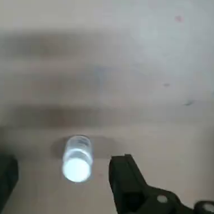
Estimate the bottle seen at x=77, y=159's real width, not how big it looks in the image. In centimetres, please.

roughly 3.4 centimetres

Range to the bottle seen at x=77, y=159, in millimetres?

236 millimetres from the camera.

